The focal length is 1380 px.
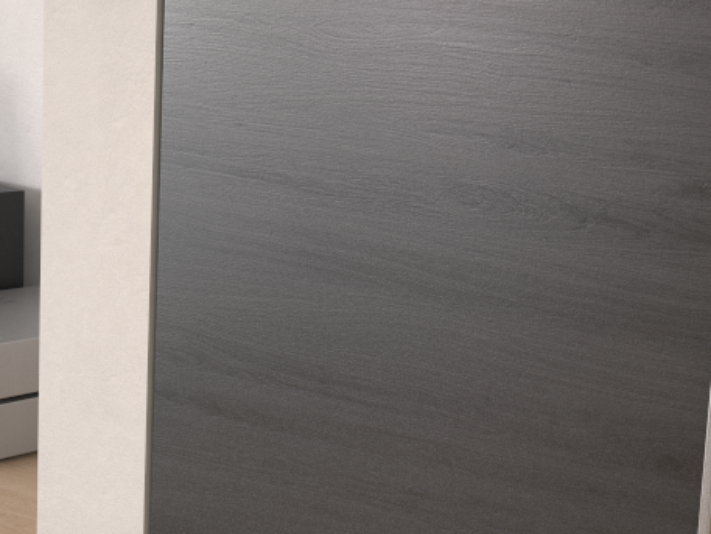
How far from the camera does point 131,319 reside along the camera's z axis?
144 centimetres

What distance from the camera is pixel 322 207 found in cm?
130

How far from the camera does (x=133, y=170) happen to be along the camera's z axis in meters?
1.41

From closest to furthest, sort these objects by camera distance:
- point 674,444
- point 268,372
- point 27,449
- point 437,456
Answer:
point 674,444, point 437,456, point 268,372, point 27,449

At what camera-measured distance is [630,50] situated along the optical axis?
112cm

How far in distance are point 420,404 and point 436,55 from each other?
320 millimetres

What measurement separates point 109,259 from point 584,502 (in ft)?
1.82

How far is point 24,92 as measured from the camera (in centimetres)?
229

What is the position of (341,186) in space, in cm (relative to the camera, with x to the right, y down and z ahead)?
(-1, -8, 129)

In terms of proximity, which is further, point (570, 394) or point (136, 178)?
point (136, 178)

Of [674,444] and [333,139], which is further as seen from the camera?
[333,139]

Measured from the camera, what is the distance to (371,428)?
1.31 meters

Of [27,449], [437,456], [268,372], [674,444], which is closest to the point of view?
[674,444]

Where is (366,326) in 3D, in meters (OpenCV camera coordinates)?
(0.01, 0.05, 1.30)

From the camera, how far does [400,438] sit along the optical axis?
1297mm

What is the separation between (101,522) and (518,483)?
50 centimetres

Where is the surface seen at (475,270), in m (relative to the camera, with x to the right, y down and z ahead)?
(0.11, 0.00, 1.23)

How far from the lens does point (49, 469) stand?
1.54m

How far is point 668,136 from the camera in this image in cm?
112

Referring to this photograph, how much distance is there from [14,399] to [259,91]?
820mm

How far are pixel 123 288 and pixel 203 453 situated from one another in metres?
0.19

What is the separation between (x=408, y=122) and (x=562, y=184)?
0.16 metres

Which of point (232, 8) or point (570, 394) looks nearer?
point (570, 394)
